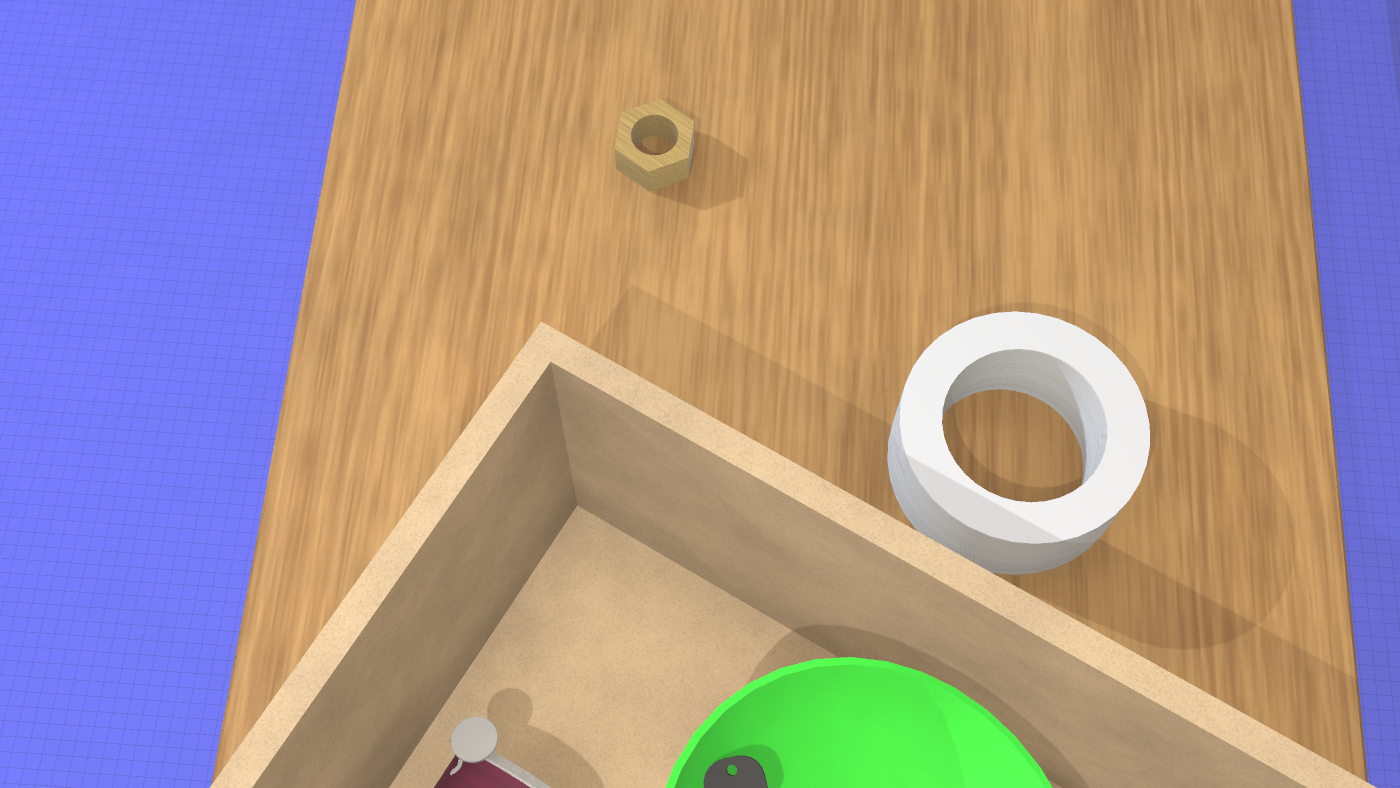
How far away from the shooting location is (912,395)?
2.418 ft

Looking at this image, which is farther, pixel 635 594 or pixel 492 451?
pixel 635 594

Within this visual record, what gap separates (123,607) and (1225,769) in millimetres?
1276

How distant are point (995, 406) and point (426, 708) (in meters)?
0.310

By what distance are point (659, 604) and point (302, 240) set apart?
113.1 centimetres

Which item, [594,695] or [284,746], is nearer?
[284,746]

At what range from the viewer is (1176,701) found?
55.9 cm

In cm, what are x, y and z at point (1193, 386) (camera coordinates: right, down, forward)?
(24.5, -0.4, 79.3)

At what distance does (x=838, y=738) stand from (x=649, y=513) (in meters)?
0.136

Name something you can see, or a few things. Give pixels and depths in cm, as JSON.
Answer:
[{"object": "coin", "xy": [474, 739], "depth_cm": 65.6}]

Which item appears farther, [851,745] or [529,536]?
[529,536]

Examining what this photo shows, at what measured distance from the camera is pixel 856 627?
0.680 metres

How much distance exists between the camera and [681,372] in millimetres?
793

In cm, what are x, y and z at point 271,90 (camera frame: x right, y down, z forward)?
(-49.4, -35.0, 183.6)

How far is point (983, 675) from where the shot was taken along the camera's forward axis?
64.0cm

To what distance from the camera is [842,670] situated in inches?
24.23

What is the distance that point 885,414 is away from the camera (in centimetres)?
78.5

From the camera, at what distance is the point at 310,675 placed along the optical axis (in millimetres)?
560
